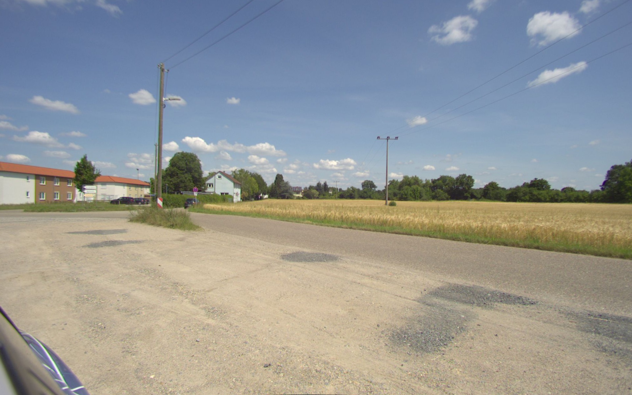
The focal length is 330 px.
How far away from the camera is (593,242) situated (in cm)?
940

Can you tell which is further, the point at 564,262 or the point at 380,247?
the point at 380,247

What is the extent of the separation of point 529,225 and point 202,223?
14075 mm

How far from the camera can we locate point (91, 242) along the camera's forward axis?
10403 millimetres

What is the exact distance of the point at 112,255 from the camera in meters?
8.20

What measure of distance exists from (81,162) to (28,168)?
34858 millimetres

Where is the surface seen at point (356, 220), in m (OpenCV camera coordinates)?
(2.27, 1.17, 16.32)

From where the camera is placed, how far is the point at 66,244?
996cm

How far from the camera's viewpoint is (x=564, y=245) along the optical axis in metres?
8.62

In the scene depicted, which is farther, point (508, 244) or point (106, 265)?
point (508, 244)

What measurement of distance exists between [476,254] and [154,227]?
13.3 m

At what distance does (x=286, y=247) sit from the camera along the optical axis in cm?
944

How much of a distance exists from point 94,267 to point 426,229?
1131cm

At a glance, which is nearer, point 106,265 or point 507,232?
point 106,265

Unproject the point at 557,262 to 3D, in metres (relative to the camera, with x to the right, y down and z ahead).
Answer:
(5.12, 1.32, 6.81)

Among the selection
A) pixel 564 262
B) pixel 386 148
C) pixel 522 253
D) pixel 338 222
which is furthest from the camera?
pixel 386 148

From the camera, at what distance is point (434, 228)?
1304 cm

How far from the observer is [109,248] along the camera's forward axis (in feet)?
30.9

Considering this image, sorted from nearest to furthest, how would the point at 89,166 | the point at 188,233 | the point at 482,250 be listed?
1. the point at 482,250
2. the point at 188,233
3. the point at 89,166

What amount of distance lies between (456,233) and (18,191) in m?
72.1

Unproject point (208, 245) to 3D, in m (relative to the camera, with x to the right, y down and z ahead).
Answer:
(-3.11, 1.46, 10.00)

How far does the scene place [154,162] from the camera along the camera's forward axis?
47977 mm

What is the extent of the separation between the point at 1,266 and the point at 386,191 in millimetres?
57241
